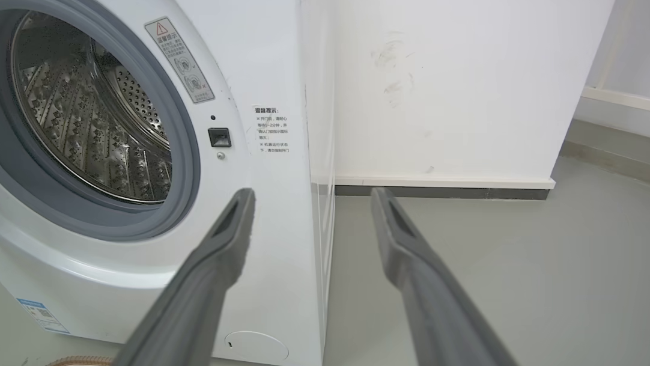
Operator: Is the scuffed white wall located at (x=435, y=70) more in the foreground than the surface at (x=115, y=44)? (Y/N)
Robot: N
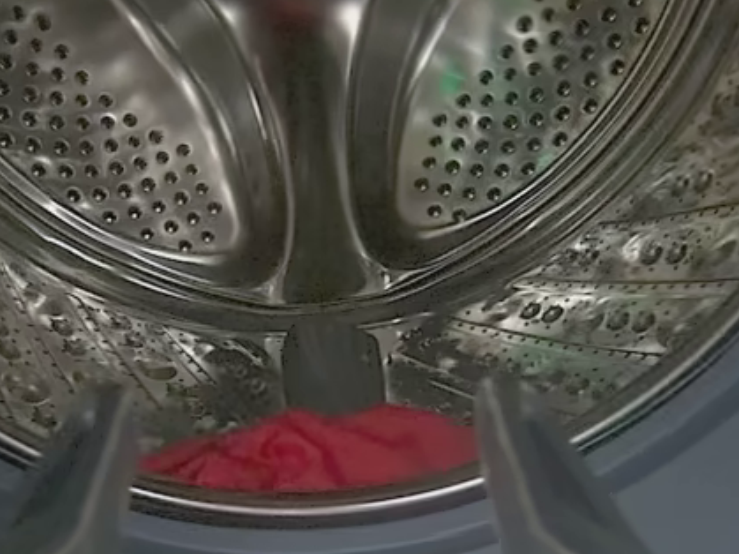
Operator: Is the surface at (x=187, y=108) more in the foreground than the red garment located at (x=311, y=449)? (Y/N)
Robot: N
